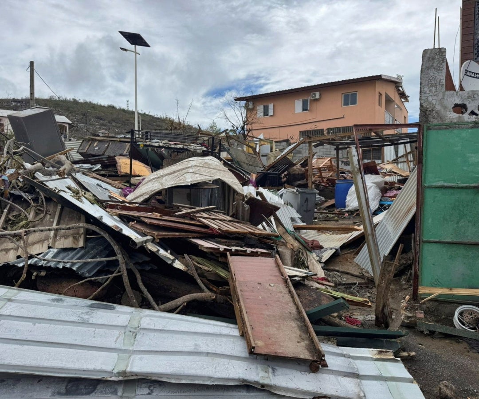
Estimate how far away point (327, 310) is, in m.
3.17
